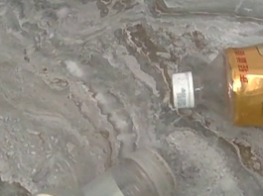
From the lens, the spot at pixel (148, 169) is about 27.6 cm away.
The spot at pixel (185, 16) lies at roughly 45.5 cm from the camera.
The estimated depth of the spot at pixel (235, 109) from the camera is 31.0 cm.
Looking through the camera, the spot at pixel (239, 53) is about 31.5 cm away.
Measured in 3D, the distance from the spot at pixel (148, 169) to the spot at pixel (168, 44) is 18.7 cm.
Along the camera's viewing axis, the spot at pixel (241, 36) is 42.2 cm out.
